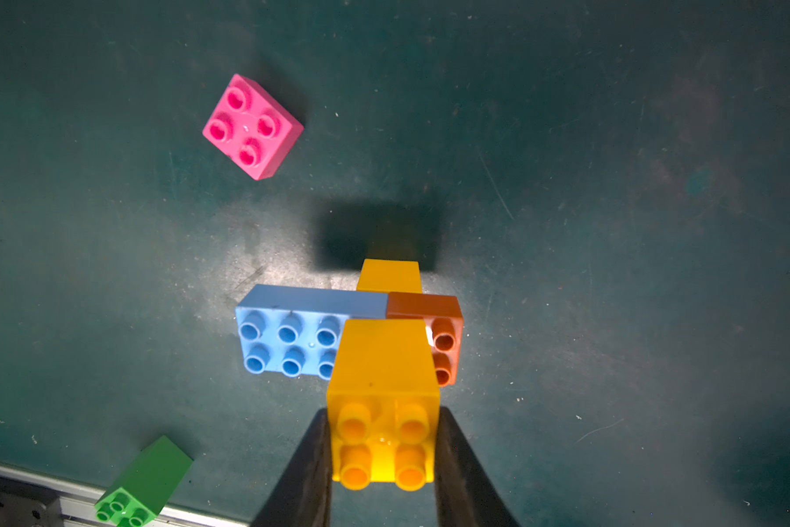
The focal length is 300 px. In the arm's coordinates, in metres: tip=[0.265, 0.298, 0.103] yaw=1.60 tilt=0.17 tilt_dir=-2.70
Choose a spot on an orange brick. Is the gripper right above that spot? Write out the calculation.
Orange brick: at (444, 342)
Going straight down, the gripper lands at: (376, 427)
Offset right in the image ≈ 0.026 m
Offset up in the image ≈ 0.009 m
Image right, in the arm's axes = (cos(yaw), sin(yaw)) = (cos(1.60), sin(1.60)) = (-0.029, 1.000)
Image up, in the arm's axes = (-sin(yaw), cos(yaw)) = (-1.000, -0.029)
Move = offset right × image right + offset up × image up = 0.026 × (-0.029, 1.000) + 0.009 × (-1.000, -0.029) = (-0.010, 0.026) m
New position = tip + move = (0.265, 0.298) + (-0.010, 0.026) = (0.255, 0.324) m
Length of the move = √((-0.010)² + 0.026²) = 0.028 m
Lined up (within 0.02 m)? 0.028 ≥ 0.02, so no
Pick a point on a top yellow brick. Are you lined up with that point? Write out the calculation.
Top yellow brick: at (383, 364)
Going straight down, the gripper lands at: (376, 427)
Offset right in the image ≈ 0.002 m
Offset up in the image ≈ 0.021 m
Image right, in the arm's axes = (cos(yaw), sin(yaw)) = (cos(1.60), sin(1.60)) = (-0.029, 1.000)
Image up, in the arm's axes = (-sin(yaw), cos(yaw)) = (-1.000, -0.029)
Move = offset right × image right + offset up × image up = 0.002 × (-0.029, 1.000) + 0.021 × (-1.000, -0.029) = (-0.021, 0.001) m
New position = tip + move = (0.265, 0.298) + (-0.021, 0.001) = (0.244, 0.299) m
Length of the move = √((-0.021)² + 0.001²) = 0.021 m
Lined up (within 0.02 m)? 0.021 ≥ 0.02, so no
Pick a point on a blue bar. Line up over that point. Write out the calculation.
Blue bar: at (289, 346)
Going straight down, the gripper lands at: (376, 427)
Offset right in the image ≈ -0.040 m
Offset up in the image ≈ 0.005 m
Image right, in the arm's axes = (cos(yaw), sin(yaw)) = (cos(1.60), sin(1.60)) = (-0.029, 1.000)
Image up, in the arm's axes = (-sin(yaw), cos(yaw)) = (-1.000, -0.029)
Move = offset right × image right + offset up × image up = -0.040 × (-0.029, 1.000) + 0.005 × (-1.000, -0.029) = (-0.004, -0.040) m
New position = tip + move = (0.265, 0.298) + (-0.004, -0.040) = (0.261, 0.258) m
Length of the move = √((-0.004)² + (-0.040)²) = 0.040 m
Lined up before moving (within 0.02 m)? 0.040 ≥ 0.02, so no
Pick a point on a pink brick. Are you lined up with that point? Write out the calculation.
Pink brick: at (252, 126)
Going straight down, the gripper lands at: (376, 427)
Offset right in the image ≈ -0.064 m
Offset up in the image ≈ 0.090 m
Image right, in the arm's axes = (cos(yaw), sin(yaw)) = (cos(1.60), sin(1.60)) = (-0.029, 1.000)
Image up, in the arm's axes = (-sin(yaw), cos(yaw)) = (-1.000, -0.029)
Move = offset right × image right + offset up × image up = -0.064 × (-0.029, 1.000) + 0.090 × (-1.000, -0.029) = (-0.088, -0.067) m
New position = tip + move = (0.265, 0.298) + (-0.088, -0.067) = (0.177, 0.231) m
Length of the move = √((-0.088)² + (-0.067)²) = 0.111 m
Lined up (within 0.02 m)? 0.111 ≥ 0.02, so no
